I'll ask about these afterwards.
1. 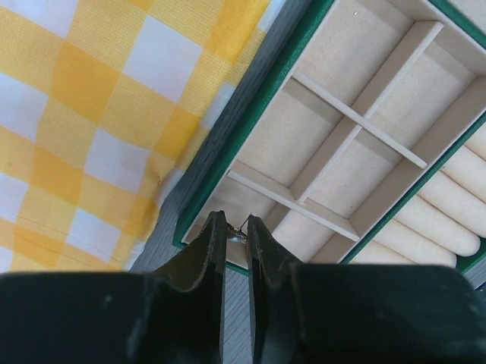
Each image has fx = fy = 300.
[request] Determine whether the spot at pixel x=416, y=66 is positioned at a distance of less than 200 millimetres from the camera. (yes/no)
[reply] yes
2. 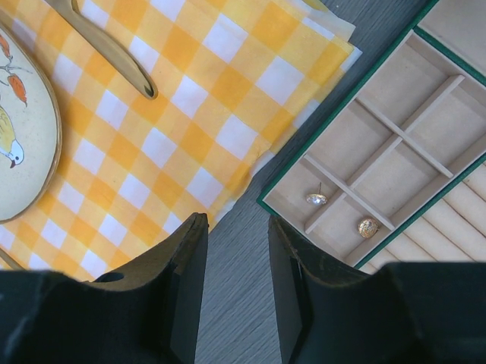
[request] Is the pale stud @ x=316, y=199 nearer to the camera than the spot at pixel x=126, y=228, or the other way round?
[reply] The pale stud @ x=316, y=199, by the look of it.
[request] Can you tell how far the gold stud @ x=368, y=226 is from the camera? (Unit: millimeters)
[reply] Close to 218 millimetres.
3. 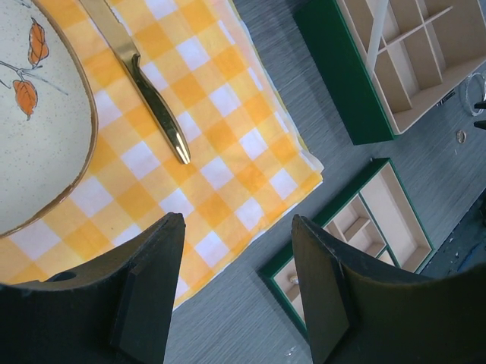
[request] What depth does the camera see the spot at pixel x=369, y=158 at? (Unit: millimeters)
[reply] Somewhere near 385 millimetres.
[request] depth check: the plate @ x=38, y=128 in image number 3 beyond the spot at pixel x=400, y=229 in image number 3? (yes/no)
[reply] no
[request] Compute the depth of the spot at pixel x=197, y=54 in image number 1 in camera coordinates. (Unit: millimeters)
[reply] Maybe 119 millimetres.
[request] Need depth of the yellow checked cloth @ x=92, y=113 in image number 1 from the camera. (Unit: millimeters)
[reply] The camera is 130 millimetres from the yellow checked cloth @ x=92, y=113 in image number 1.
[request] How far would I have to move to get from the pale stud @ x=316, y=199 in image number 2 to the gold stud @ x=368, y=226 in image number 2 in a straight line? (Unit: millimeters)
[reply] Roughly 43 millimetres in a straight line.
